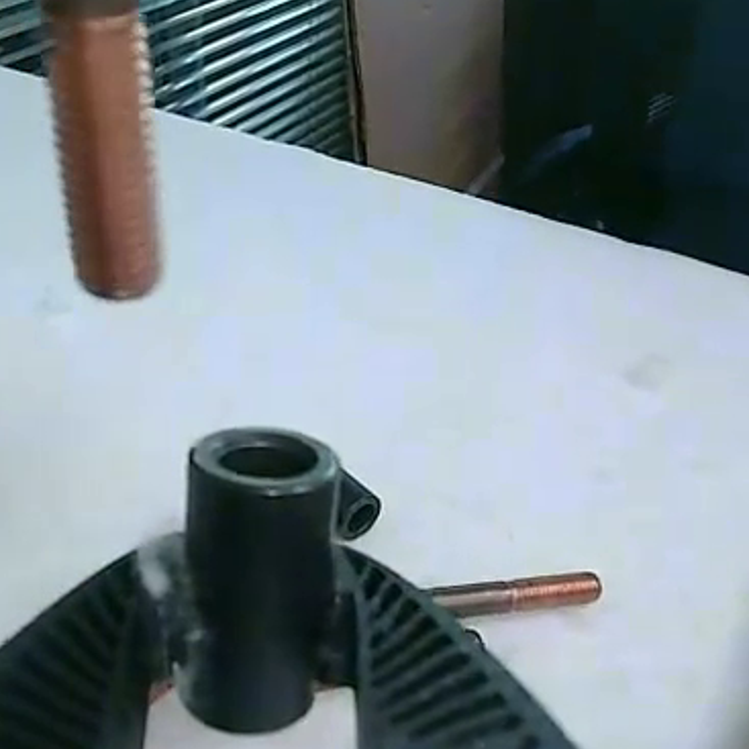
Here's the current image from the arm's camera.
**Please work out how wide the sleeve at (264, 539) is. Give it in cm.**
1.9cm

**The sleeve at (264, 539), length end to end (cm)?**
4.0cm

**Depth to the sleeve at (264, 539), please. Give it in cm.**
11.0cm

